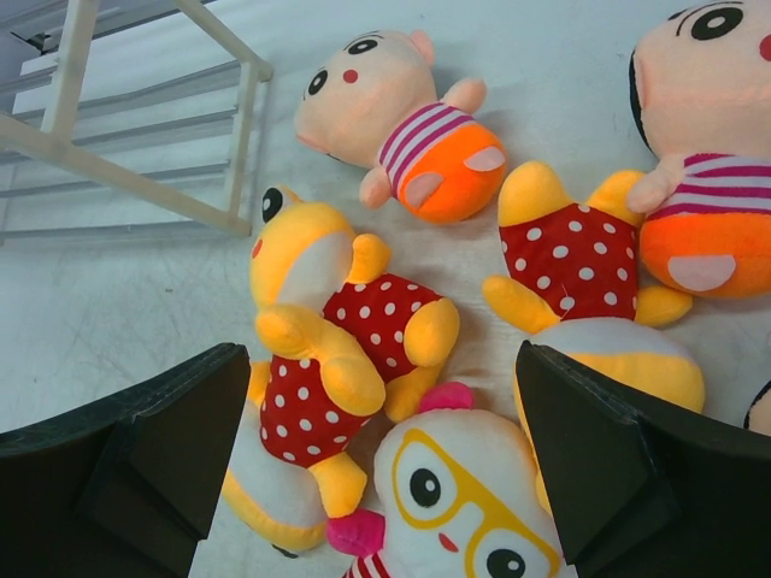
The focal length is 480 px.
Input: A hand reaching in from which edge of the photo is more likely to knock the yellow toy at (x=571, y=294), right or left?
Output: Right
Input: If x were measured leftward from the right edge, which of the yellow toy and the image centre would have the higher x, the centre or the object?
Output: The centre
